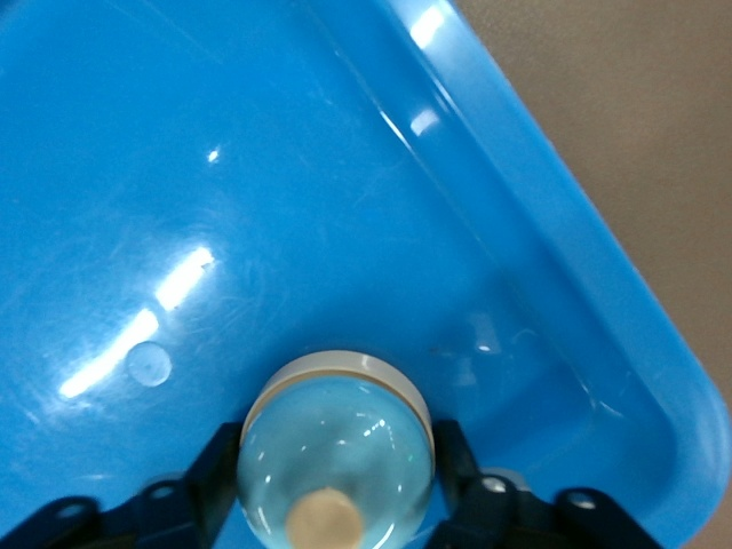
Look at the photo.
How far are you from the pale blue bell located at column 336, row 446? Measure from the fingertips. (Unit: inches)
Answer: around 2.2 in
